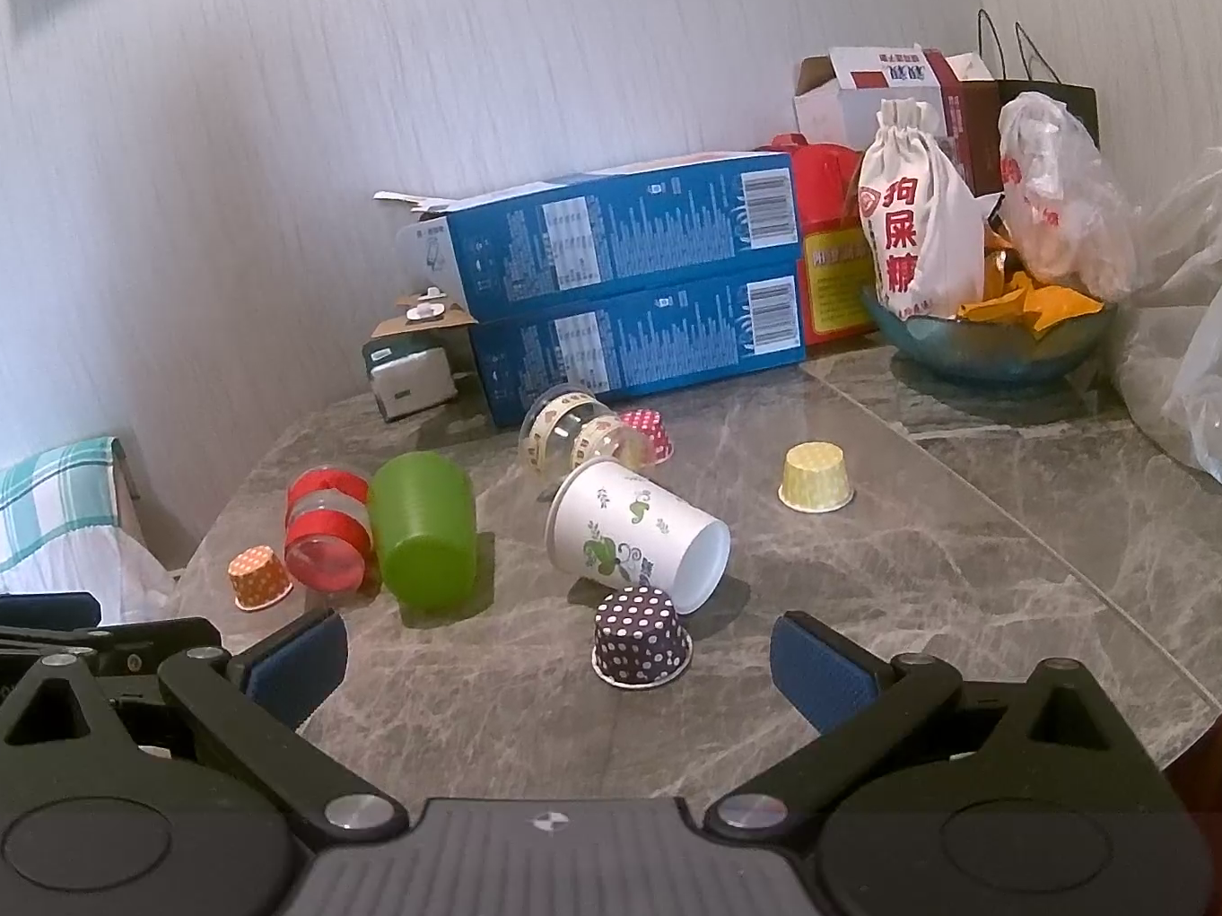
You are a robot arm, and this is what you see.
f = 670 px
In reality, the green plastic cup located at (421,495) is 6.2 centimetres wide.
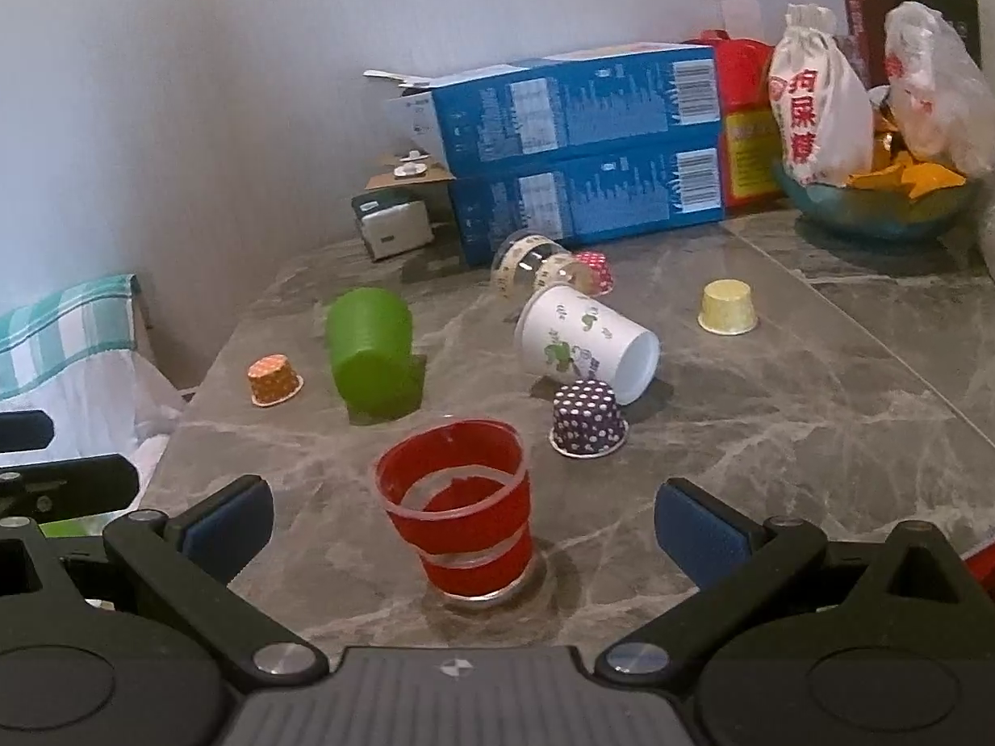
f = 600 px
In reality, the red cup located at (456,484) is 6.0 centimetres wide.
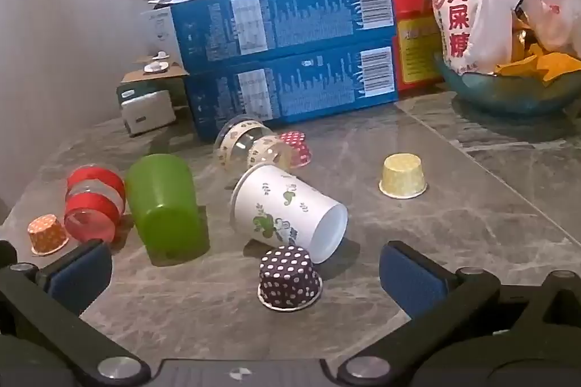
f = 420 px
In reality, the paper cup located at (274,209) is 5.7 centimetres wide.
